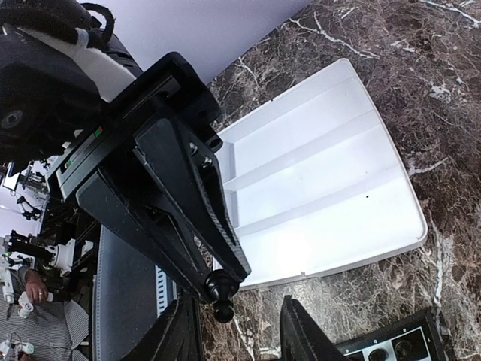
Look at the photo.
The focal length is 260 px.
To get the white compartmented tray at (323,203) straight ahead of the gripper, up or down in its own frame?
Go down.

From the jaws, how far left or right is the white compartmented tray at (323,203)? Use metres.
My estimate is 0.112 m to the right.

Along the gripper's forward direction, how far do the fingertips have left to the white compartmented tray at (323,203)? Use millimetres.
207 mm along the approach axis.

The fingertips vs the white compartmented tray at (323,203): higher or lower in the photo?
The fingertips are lower in the photo.

